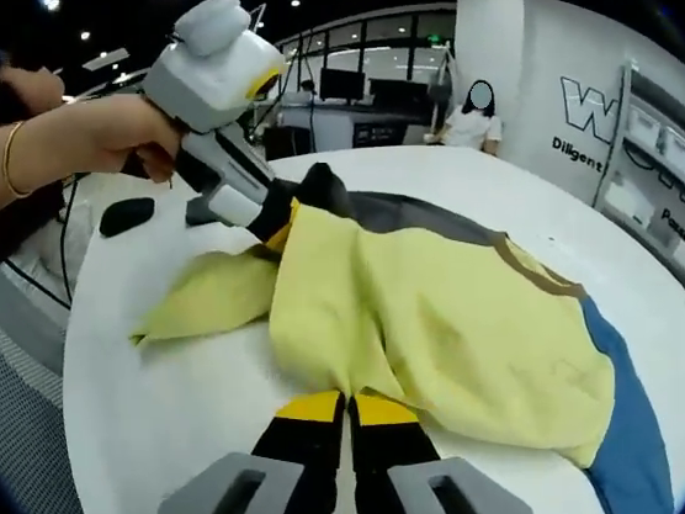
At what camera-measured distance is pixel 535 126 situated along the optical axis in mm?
1680

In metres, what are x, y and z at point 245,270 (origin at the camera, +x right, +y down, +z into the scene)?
(-0.069, 0.009, 0.177)

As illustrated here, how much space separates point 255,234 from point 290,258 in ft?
0.11

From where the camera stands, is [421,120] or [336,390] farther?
[421,120]

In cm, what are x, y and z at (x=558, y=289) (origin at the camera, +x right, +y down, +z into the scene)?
(22.9, 2.9, 20.5)

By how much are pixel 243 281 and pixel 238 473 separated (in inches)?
5.60

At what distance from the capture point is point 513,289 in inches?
8.09

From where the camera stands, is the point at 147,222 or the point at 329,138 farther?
the point at 329,138

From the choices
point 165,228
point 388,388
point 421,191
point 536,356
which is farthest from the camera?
point 421,191

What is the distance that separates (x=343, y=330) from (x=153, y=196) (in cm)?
44.0

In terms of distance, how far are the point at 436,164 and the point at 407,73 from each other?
331.6 centimetres

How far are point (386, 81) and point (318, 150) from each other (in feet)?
5.75

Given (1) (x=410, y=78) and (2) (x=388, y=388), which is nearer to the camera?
(2) (x=388, y=388)

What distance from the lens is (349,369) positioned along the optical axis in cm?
12.3

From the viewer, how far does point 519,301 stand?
19.1cm

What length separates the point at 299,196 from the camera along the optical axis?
317 mm

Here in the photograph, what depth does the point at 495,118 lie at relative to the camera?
5.250ft

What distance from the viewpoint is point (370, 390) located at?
0.12m

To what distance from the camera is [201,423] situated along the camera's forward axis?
10.7 centimetres

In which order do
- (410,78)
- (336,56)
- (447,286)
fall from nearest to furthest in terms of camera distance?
(447,286) < (410,78) < (336,56)

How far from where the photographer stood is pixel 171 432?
0.10 metres

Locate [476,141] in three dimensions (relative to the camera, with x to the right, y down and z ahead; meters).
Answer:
(1.052, -0.936, 1.728)

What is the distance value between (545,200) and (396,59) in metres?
3.61
